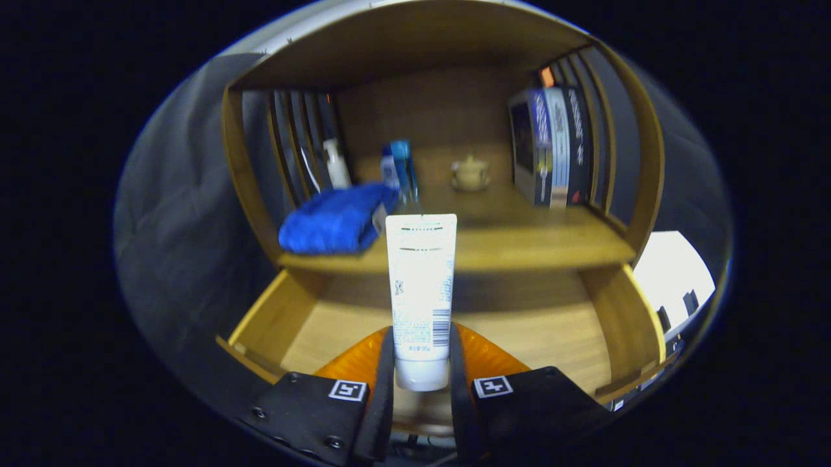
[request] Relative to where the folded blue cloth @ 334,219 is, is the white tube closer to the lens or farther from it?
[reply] closer
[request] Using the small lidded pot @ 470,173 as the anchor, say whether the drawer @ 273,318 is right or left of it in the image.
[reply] left
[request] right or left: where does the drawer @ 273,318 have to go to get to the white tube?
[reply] right
